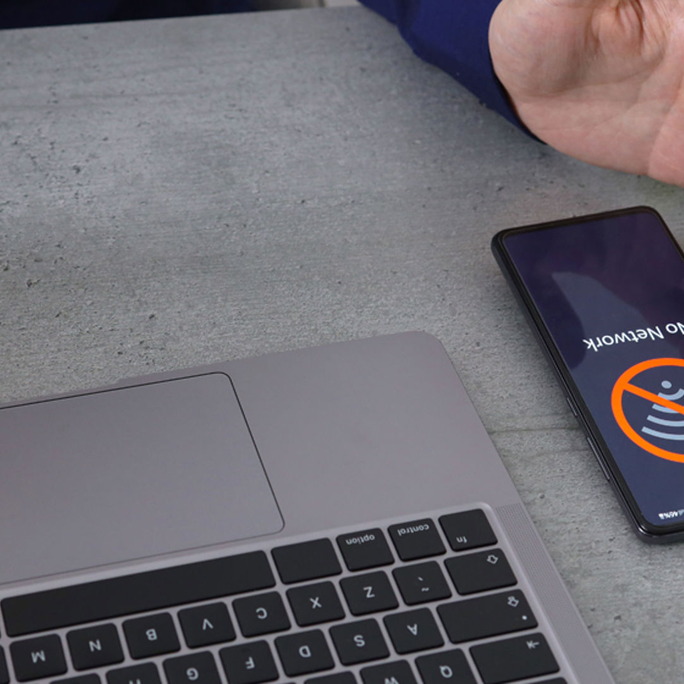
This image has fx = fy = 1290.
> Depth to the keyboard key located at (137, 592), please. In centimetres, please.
About 43.8cm.
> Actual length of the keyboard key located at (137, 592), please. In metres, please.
Maybe 0.092m.
